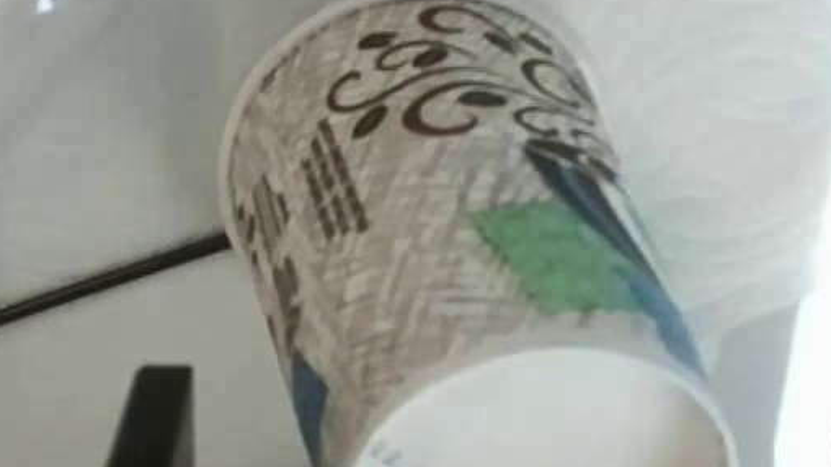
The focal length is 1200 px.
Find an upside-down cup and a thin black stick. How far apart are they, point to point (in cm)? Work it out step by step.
Upside-down cup: pixel (482, 307), depth ≈ 17.8 cm
Thin black stick: pixel (82, 284), depth ≈ 28.8 cm
Offset in the image plane ≈ 7.8 cm
Depth offset = 28.8 - 17.8 = 11.0 cm
Straight-line distance = √(offset in the image plane² + depth offset²) = √(7.8² + 11.0²) = 13.5 cm
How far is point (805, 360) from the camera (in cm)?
30.9
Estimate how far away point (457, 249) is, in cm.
18.9
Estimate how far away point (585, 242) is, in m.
0.189
